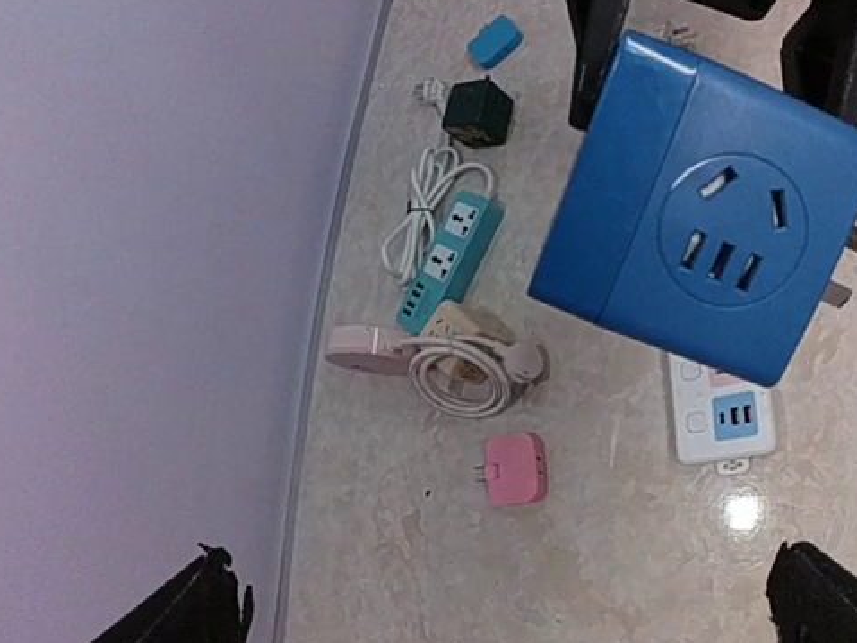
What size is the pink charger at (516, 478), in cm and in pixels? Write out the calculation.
Real size ≈ 6.4 cm
Opposite edges: (516, 434), (516, 504)
Size in pixels = 504 − 434 = 70 px
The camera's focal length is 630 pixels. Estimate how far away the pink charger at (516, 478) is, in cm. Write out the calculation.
Distance = focal length × real size / size in pixels = 630 × 6.4 / 70 = 57.6 cm
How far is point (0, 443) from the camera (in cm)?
47.7
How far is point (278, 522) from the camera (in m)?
0.747
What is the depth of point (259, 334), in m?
0.757
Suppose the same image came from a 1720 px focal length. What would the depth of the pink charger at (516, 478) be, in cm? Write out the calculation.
Distance = focal length × real size / size in pixels = 1720 × 6.4 / 70 = 157.3 cm
